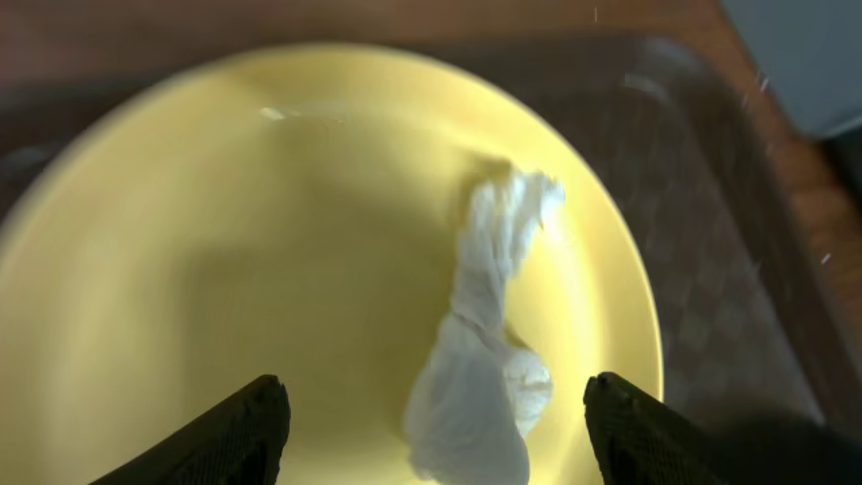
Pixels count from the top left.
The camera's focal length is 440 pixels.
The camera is 147mm above the work surface.
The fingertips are 48mm off the work surface.
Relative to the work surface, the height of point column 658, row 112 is 0mm.
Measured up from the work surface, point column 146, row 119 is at 22mm.
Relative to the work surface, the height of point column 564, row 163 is 22mm.
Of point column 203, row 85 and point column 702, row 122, point column 702, row 122 is lower.
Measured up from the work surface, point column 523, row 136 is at 21mm.
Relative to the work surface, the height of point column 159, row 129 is 19mm.
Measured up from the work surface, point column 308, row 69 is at 21mm.
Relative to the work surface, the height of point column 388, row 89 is 18mm.
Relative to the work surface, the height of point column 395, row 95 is 17mm.
